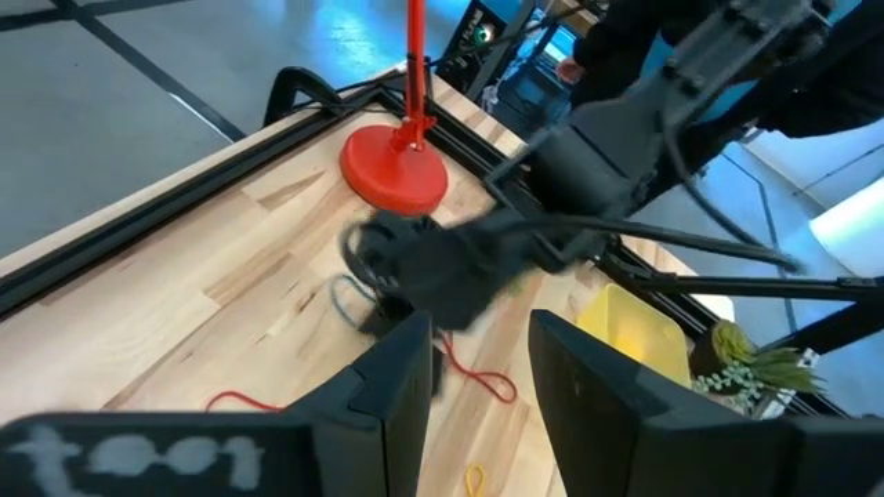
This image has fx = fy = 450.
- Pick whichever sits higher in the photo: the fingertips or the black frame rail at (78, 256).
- The black frame rail at (78, 256).
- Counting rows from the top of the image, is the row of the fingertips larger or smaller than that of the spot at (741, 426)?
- Smaller.
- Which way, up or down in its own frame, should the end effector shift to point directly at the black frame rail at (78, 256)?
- Down.
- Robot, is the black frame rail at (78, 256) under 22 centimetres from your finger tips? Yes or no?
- No.
